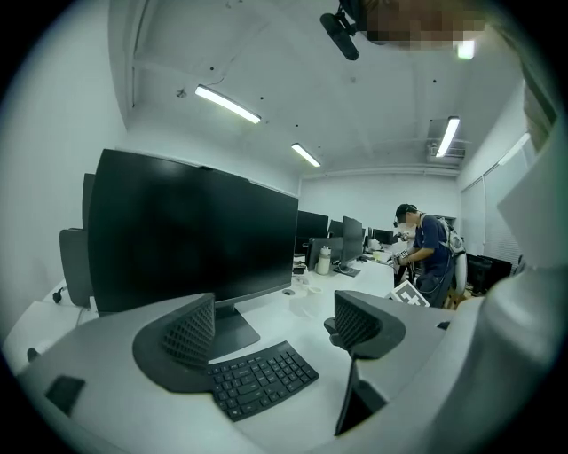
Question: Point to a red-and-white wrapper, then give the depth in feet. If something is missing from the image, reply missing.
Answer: missing

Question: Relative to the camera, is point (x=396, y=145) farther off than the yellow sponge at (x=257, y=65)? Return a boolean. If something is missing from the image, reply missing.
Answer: missing

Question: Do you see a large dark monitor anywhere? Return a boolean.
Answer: True

